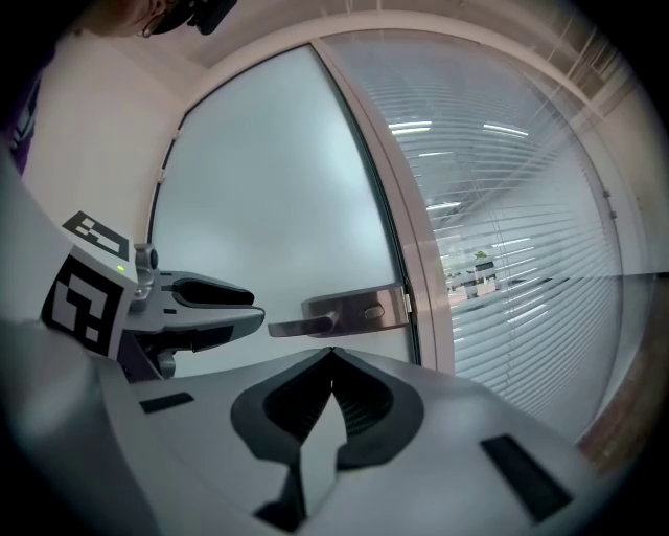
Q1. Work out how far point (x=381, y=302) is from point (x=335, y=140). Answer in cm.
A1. 36.8cm.

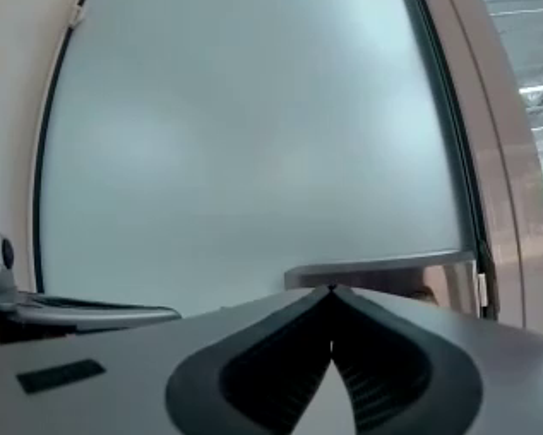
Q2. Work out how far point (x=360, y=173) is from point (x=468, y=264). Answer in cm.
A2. 12.9cm.

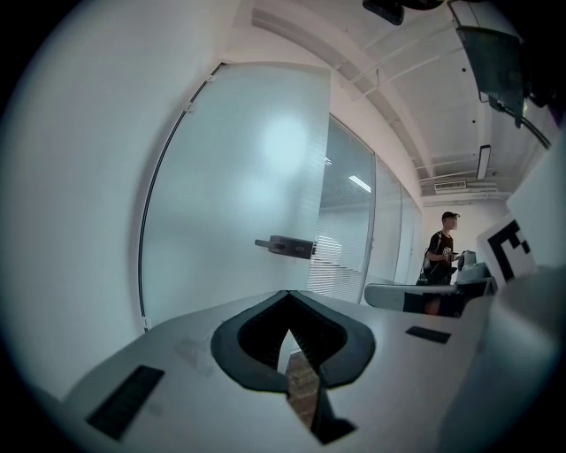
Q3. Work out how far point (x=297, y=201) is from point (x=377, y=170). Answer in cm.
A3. 164.2cm.

